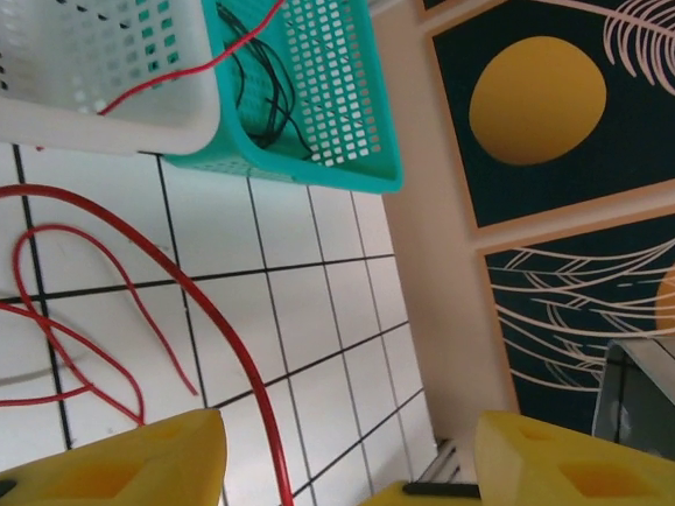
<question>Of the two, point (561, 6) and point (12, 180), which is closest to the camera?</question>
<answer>point (12, 180)</answer>
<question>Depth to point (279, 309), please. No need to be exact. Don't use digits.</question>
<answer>forty-four centimetres</answer>
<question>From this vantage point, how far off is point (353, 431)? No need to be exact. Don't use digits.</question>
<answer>fifty centimetres</answer>
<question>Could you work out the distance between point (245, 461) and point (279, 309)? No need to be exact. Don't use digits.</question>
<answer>fourteen centimetres</answer>
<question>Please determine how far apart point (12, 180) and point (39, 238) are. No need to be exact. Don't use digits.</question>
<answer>four centimetres</answer>
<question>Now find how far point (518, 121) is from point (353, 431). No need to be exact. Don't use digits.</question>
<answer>forty-eight centimetres</answer>
